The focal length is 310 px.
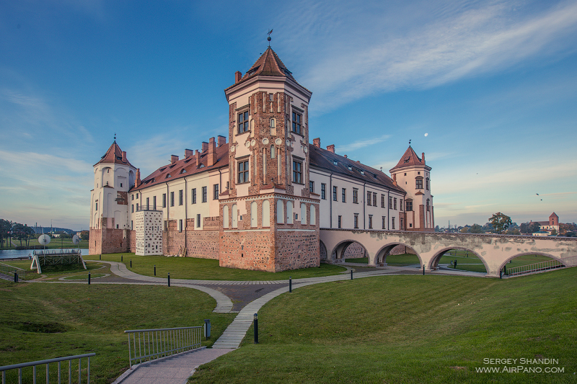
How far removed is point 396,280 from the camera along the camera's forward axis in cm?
2133

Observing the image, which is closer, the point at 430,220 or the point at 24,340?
the point at 24,340

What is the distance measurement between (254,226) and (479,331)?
19.3 metres

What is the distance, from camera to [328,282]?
20797mm

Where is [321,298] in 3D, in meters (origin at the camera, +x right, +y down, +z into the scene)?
(1.74, 5.66, 16.34)

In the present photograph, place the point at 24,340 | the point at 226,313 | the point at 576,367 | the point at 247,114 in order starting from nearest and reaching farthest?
the point at 576,367
the point at 24,340
the point at 226,313
the point at 247,114

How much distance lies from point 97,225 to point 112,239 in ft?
13.1

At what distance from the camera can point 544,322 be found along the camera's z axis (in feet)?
26.1

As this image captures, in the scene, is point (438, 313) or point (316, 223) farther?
point (316, 223)

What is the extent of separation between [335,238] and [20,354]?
88.5ft

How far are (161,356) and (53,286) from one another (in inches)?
671

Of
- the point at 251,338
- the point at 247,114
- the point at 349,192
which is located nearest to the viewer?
the point at 251,338

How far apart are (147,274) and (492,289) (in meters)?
25.1

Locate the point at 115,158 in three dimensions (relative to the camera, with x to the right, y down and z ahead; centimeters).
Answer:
(-2984, -573, 5325)

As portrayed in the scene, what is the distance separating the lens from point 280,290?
1825 cm

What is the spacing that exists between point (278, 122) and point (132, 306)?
17632 mm

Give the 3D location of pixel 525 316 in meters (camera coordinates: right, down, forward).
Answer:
(7.13, 3.75, 9.27)

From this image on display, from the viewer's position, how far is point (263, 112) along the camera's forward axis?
26.5m

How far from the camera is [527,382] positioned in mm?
4875

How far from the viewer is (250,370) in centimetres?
663

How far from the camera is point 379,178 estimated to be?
51.1 meters

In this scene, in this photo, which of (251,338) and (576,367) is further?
(251,338)

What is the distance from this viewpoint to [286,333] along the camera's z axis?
11531 millimetres
